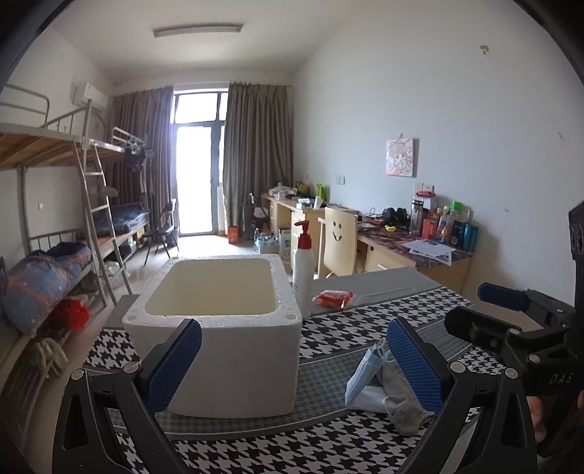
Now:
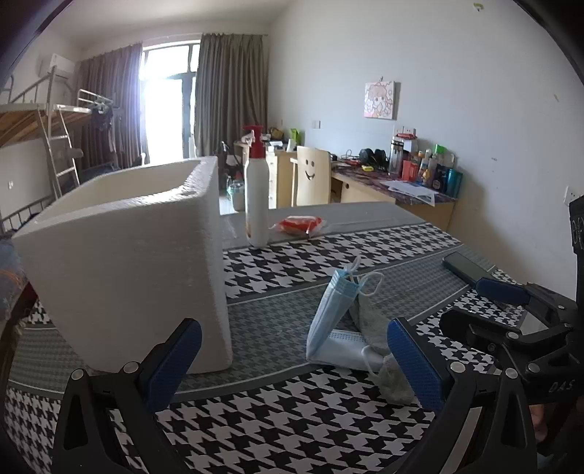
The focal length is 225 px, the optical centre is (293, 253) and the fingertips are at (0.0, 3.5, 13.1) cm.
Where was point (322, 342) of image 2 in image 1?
[357, 395]
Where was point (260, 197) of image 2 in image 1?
[306, 279]
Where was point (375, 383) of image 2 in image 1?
[392, 421]
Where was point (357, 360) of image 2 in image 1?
[379, 406]
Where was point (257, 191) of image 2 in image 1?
[304, 275]
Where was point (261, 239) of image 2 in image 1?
[305, 312]
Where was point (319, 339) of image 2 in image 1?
[354, 393]
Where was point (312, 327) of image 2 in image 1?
[349, 385]
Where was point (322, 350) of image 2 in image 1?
[356, 400]
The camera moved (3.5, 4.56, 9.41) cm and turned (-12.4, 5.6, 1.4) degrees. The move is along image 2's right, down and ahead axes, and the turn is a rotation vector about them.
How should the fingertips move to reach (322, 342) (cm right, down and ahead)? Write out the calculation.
Same point in image 1: (357, 395)
Lens distortion: too large to triangulate
Depth by eye: about 19.3 cm
Right of the camera: about 2.7 cm
Down from the camera: about 8.1 cm
From the fingertips = (right, down, depth) - fingertips = (2.7, 8.1, 19.3) - (0.0, 3.5, 13.1) = (2.7, 4.6, 6.2) cm
Between the fingers? no
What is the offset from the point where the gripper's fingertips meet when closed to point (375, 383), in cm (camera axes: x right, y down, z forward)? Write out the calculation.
Same point in image 1: (392, 421)
Lens distortion: too large to triangulate
Depth by eye: about 16.5 cm
Right of the camera: about 7.2 cm
Down from the camera: about 11.4 cm
From the fingertips = (right, down, depth) - fingertips = (7.2, 11.4, 16.5) - (0.0, 3.5, 13.1) = (7.2, 7.9, 3.4) cm
Between the fingers? no
